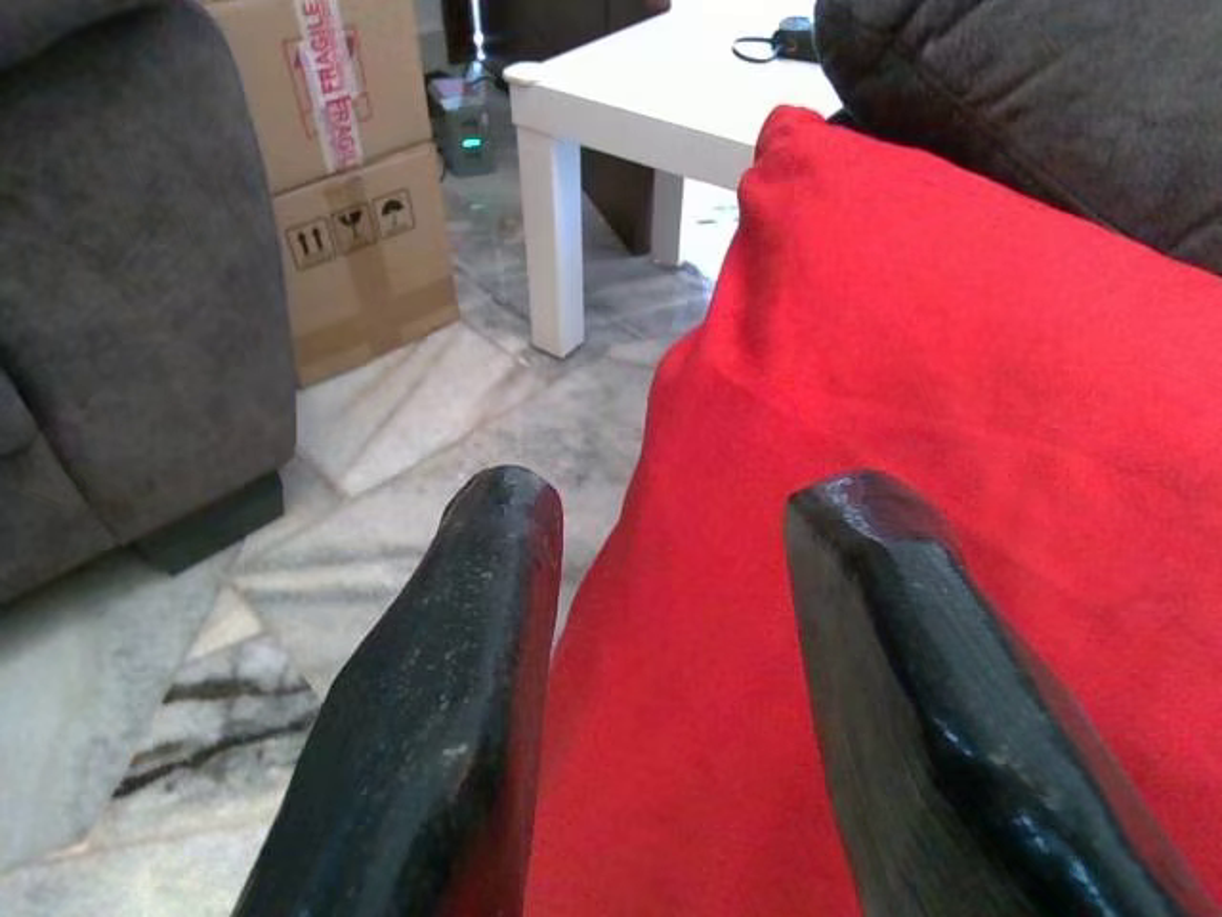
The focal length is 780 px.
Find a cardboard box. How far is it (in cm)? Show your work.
Location: (363, 234)
Edge pixels: (354, 172), (380, 351)
Size in pixels = √((380 − 354)² + (351 − 172)²) = 181 px
True size ≈ 21.5 cm
Depth = focal length × true size / size in pixels = 780 × 21.5 / 181 = 92.7 cm
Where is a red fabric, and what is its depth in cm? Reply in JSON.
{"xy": [923, 325], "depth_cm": 25.4}
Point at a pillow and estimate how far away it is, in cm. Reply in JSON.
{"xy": [1083, 104], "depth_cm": 26.6}
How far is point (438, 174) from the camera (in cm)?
90.1
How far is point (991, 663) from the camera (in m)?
0.061
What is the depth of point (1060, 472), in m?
0.221
